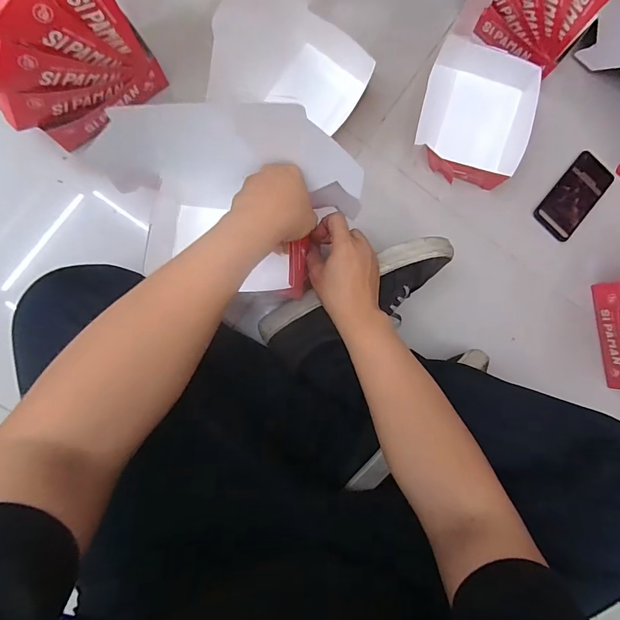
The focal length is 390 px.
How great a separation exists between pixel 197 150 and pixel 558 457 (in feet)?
1.832

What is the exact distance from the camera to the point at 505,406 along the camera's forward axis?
455 mm

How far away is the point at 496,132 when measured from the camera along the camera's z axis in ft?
2.002

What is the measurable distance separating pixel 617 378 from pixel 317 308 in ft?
1.617

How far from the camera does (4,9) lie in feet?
1.243

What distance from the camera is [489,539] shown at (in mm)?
300

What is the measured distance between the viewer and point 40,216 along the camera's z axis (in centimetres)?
55.3

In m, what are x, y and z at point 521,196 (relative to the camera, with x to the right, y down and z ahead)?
(0.349, -0.186, 0.608)

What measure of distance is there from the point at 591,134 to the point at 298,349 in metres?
0.631

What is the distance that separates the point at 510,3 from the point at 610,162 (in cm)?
31.0

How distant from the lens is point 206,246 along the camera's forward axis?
341 mm

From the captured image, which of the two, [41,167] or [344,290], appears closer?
[344,290]

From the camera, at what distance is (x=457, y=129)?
24.28 inches

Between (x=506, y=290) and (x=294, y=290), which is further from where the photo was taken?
(x=506, y=290)

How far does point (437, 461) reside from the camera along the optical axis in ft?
1.132

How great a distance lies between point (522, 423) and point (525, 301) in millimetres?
248

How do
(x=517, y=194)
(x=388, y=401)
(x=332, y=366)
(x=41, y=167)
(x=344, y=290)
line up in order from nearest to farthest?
(x=388, y=401) < (x=344, y=290) < (x=332, y=366) < (x=41, y=167) < (x=517, y=194)

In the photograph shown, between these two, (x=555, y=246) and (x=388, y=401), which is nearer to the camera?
(x=388, y=401)

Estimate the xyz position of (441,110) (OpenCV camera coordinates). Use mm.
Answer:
(218, -326, 620)

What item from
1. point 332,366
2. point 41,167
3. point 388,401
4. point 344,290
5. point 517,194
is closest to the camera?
point 388,401

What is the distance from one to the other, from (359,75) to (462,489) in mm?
564

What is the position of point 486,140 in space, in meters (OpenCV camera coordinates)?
(0.292, -0.277, 0.613)

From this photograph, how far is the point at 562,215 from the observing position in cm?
59.8
